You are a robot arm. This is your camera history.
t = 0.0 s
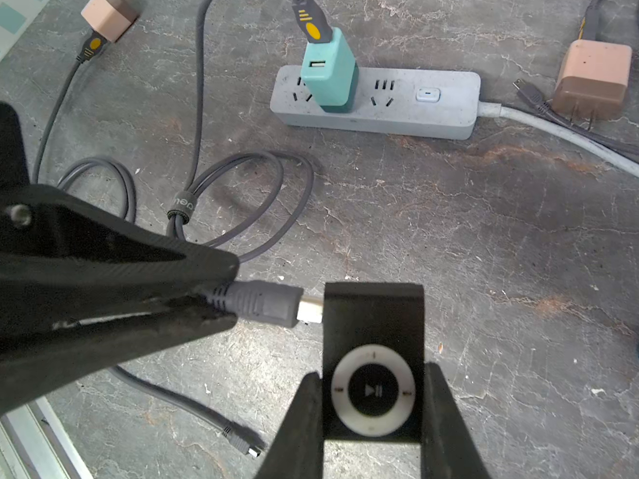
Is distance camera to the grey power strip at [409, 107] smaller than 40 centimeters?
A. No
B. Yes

B.

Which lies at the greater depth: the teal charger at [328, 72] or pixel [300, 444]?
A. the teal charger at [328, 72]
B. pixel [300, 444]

A.

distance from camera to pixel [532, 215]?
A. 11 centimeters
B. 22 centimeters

B.

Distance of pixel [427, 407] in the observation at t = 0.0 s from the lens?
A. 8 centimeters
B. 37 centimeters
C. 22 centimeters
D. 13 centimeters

A.

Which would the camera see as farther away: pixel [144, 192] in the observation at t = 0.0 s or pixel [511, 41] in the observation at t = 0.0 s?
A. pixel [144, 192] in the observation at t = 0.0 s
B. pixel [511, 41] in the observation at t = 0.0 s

A.

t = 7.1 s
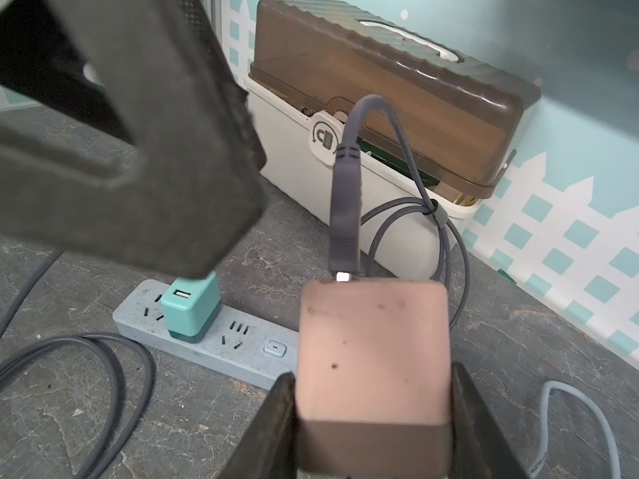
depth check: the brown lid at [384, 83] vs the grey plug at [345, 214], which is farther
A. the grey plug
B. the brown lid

B.

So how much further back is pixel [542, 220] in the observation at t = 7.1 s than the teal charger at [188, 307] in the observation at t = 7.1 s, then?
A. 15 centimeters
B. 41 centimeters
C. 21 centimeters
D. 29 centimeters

A.

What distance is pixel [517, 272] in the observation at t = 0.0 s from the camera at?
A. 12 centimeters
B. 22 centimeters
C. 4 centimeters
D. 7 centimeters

B.

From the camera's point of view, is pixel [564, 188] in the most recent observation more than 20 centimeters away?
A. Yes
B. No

A.

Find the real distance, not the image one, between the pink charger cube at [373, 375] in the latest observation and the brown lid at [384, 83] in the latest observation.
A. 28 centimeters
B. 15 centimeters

A.

